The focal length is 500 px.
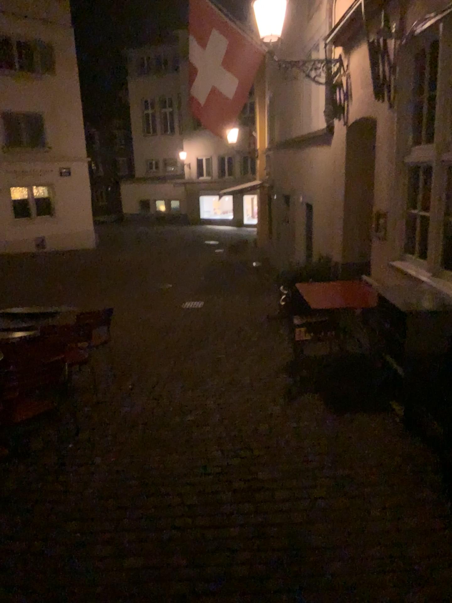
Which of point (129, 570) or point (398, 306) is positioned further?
point (398, 306)

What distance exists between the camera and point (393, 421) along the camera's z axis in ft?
12.3

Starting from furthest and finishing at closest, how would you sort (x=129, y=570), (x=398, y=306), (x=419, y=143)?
(x=419, y=143)
(x=398, y=306)
(x=129, y=570)

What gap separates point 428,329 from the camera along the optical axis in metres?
3.48

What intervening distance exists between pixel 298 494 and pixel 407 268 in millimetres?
2559

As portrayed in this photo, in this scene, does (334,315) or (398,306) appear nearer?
(398,306)

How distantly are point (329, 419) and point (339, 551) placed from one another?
5.25 ft

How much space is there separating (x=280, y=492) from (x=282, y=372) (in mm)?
2131

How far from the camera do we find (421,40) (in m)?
4.01

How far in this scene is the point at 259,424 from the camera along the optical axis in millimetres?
3861

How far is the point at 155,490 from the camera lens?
2951 millimetres

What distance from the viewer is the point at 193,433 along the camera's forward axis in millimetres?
3738

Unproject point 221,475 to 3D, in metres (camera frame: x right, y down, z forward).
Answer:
(-0.02, 1.11, 3.09)

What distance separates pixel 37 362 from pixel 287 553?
2006 millimetres

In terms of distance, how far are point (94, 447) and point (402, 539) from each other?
6.95 feet

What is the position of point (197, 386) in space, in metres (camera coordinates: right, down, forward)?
(-0.25, 0.85, 4.68)

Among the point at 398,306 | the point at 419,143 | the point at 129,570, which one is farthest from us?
the point at 419,143

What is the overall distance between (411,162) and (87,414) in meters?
3.54

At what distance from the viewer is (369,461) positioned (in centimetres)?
317

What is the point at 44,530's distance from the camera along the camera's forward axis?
2584 mm

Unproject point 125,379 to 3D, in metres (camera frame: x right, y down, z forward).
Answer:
(-0.97, 0.82, 4.88)

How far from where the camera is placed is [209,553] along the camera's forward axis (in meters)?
2.34
